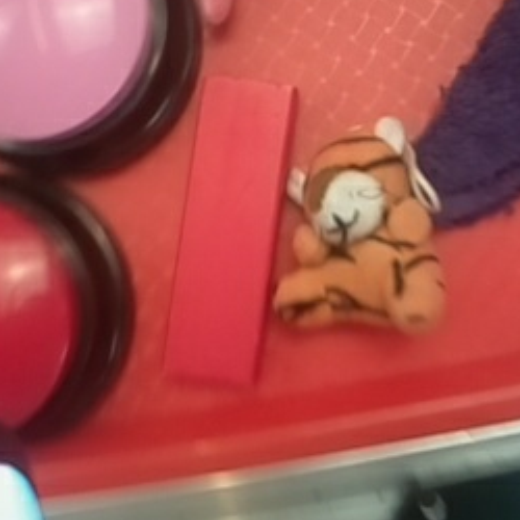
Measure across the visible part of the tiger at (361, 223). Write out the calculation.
Actual size ≈ 5.4 cm
Edge pixels: (358, 323), (365, 132)
Size in pixels = √((365 − 358)² + (323 − 132)²) = 191 px
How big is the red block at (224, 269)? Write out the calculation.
Actual size ≈ 9.1 cm
Edge pixels: (208, 383), (252, 81)
Size in pixels = √((252 − 208)² + (383 − 81)²) = 305 px
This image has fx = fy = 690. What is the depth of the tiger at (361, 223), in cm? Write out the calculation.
Distance = focal length × actual size / size in pixels = 690 × 5.4 / 191 = 19.5 cm
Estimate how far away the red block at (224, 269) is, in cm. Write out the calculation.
Distance = focal length × actual size / size in pixels = 690 × 9.1 / 305 = 20.6 cm
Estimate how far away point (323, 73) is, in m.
0.218
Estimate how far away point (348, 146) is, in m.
0.194
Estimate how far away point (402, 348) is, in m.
0.213
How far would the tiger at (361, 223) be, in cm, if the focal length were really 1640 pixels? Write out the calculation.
Distance = focal length × actual size / size in pixels = 1640 × 5.4 / 191 = 46.4 cm
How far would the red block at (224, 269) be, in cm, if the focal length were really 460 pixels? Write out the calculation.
Distance = focal length × actual size / size in pixels = 460 × 9.1 / 305 = 13.7 cm
